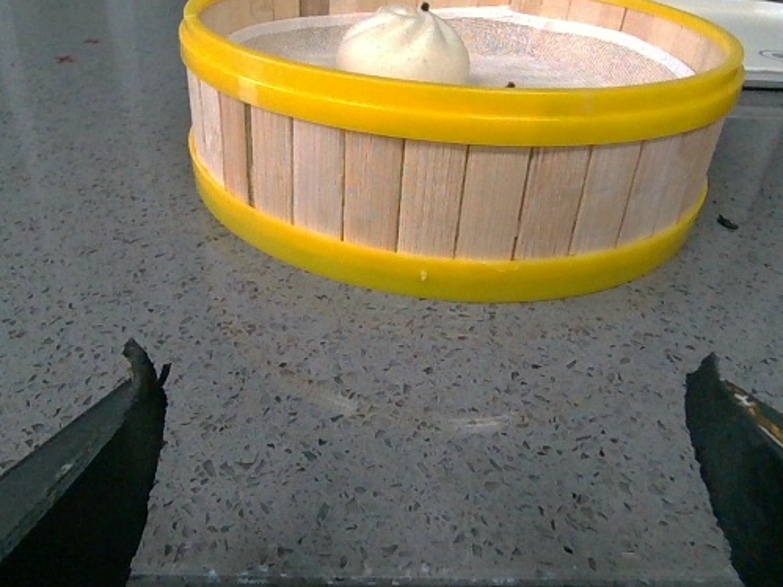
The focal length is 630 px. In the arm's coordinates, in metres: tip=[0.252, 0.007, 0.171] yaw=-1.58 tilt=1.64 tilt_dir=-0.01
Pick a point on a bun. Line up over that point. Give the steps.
Bun: pixel (402, 44)
Spot straight below the gripper: (403, 573)
Offset right in the picture ≈ 0.006 m
Offset up in the picture ≈ 0.181 m
Picture right, in the arm's axes = (cos(yaw), sin(yaw)) = (cos(-1.58), sin(-1.58)) = (-0.009, -1.000)
Picture up, in the arm's axes = (-sin(yaw), cos(yaw)) = (1.000, -0.009)
Move = offset right × picture right + offset up × picture up = 0.006 × (-0.009, -1.000) + 0.181 × (1.000, -0.009) = (0.181, -0.008) m
New position = tip + move = (0.252, 0.007) + (0.181, -0.008) = (0.433, -0.001) m
Length of the move = √(0.181² + (-0.008)²) = 0.181 m
Lined up before moving (within 0.02 m)? 0.181 ≥ 0.02, so no
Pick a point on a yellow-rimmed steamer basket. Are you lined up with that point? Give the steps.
Yellow-rimmed steamer basket: pixel (457, 195)
Spot straight below the gripper: (403, 573)
Offset right in the picture ≈ 0.018 m
Offset up in the picture ≈ 0.086 m
Picture right, in the arm's axes = (cos(yaw), sin(yaw)) = (cos(-1.58), sin(-1.58)) = (-0.009, -1.000)
Picture up, in the arm's axes = (-sin(yaw), cos(yaw)) = (1.000, -0.009)
Move = offset right × picture right + offset up × picture up = 0.018 × (-0.009, -1.000) + 0.086 × (1.000, -0.009) = (0.086, -0.019) m
New position = tip + move = (0.252, 0.007) + (0.086, -0.019) = (0.338, -0.012) m
Length of the move = √(0.086² + (-0.019)²) = 0.088 m
Lined up (within 0.02 m)? 0.088 ≥ 0.02, so no
